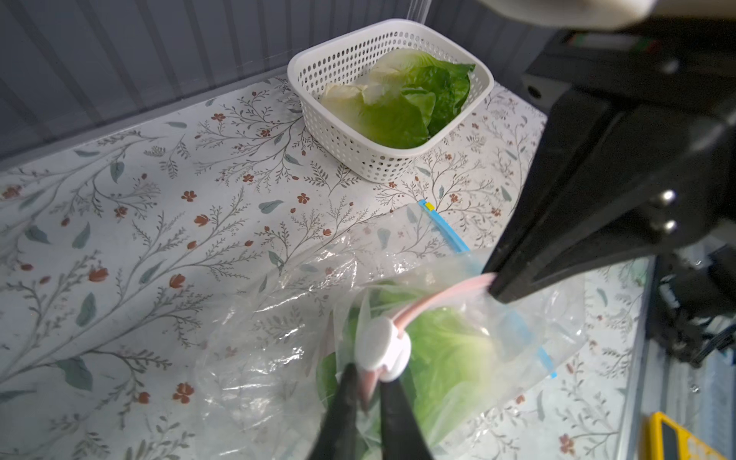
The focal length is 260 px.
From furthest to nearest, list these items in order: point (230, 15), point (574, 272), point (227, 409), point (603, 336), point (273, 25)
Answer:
point (273, 25) → point (230, 15) → point (603, 336) → point (227, 409) → point (574, 272)

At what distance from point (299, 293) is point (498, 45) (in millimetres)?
734

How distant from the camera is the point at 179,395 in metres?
0.23

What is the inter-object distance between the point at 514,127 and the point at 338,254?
0.50 metres

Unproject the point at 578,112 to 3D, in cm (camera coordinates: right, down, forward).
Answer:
(7.1, -3.7, 8.6)

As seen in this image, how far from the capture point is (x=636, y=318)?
0.38 m

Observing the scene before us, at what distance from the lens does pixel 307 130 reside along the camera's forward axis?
0.43m

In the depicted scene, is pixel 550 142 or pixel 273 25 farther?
pixel 273 25

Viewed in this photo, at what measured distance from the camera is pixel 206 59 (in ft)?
1.38

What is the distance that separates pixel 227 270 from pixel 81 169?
22.4cm

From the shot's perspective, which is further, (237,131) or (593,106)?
(237,131)

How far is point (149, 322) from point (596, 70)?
366 mm

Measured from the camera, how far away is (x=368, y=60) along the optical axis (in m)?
0.50

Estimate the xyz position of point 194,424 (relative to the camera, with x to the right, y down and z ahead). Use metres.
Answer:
(-0.153, 0.161, 0.227)

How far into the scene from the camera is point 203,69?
428 mm

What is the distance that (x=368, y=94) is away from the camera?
1.141ft

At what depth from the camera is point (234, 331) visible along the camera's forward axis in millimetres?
268

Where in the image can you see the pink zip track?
(437, 298)
